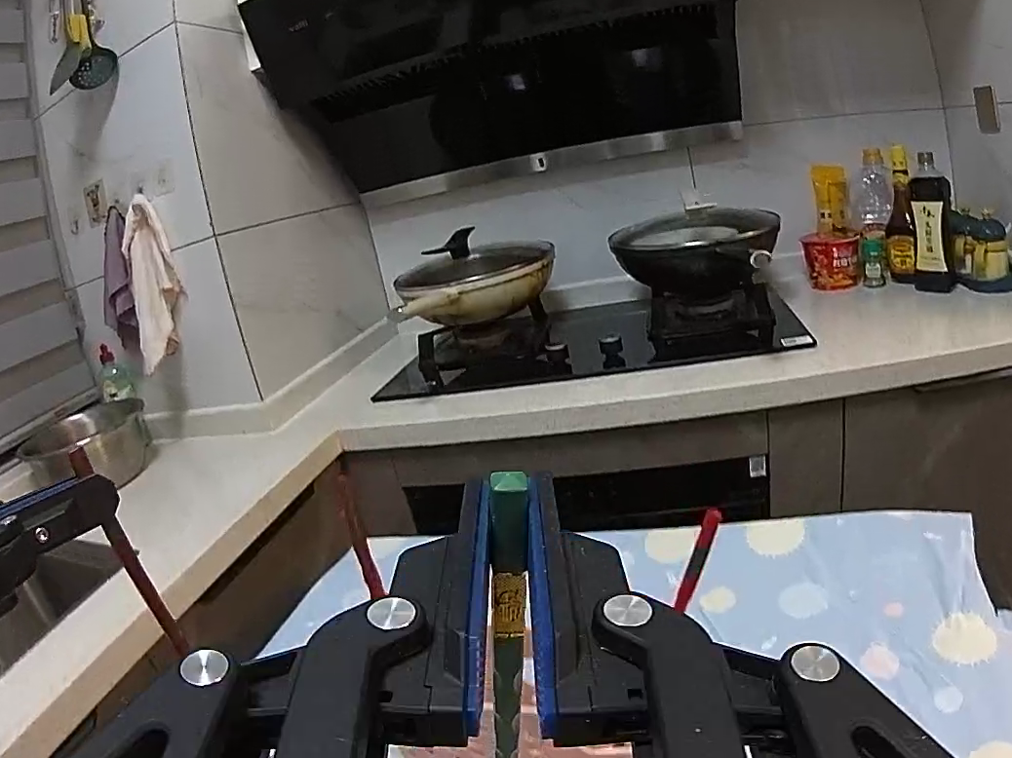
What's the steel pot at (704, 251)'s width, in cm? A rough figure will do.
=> 17 centimetres
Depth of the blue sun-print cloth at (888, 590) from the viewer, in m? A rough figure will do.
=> 0.43 metres
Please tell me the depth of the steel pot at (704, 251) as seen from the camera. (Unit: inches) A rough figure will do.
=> 37 inches
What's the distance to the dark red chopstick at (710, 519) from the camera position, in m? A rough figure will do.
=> 0.30 metres
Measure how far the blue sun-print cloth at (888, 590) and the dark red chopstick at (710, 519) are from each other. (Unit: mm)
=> 298 millimetres
